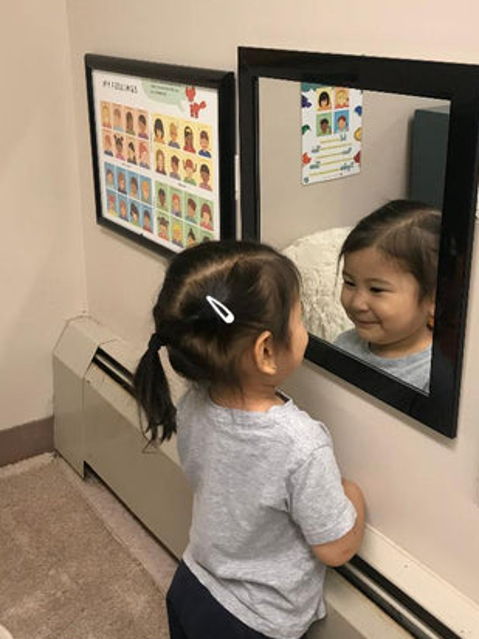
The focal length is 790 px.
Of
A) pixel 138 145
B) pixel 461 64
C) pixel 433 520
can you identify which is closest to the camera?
pixel 461 64

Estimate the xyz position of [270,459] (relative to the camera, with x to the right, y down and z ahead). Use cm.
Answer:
(5, 21, 118)

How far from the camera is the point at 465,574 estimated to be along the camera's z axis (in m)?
1.17

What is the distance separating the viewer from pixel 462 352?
3.47ft

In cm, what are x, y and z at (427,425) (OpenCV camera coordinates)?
(28, 16, 115)

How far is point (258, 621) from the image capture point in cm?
126

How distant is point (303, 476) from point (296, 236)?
1.30 ft

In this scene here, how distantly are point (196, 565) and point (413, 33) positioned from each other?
92cm

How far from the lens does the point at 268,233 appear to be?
1.38 metres

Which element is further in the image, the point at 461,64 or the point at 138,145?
the point at 138,145

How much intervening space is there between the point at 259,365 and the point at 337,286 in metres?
0.20

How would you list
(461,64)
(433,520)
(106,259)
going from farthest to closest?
(106,259) → (433,520) → (461,64)

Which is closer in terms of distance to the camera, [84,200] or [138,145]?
[138,145]

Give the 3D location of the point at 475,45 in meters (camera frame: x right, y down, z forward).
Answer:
(0.28, -0.33, 0.92)

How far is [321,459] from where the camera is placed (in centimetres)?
117

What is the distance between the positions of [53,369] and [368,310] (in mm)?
1212

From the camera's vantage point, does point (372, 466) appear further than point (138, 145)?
No

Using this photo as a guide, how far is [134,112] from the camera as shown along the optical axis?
169 centimetres

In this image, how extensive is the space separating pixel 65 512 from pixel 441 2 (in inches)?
59.5

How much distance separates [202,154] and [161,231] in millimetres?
271

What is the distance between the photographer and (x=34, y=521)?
195 cm

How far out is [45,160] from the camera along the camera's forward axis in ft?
6.54

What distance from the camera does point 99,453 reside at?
2.00 m
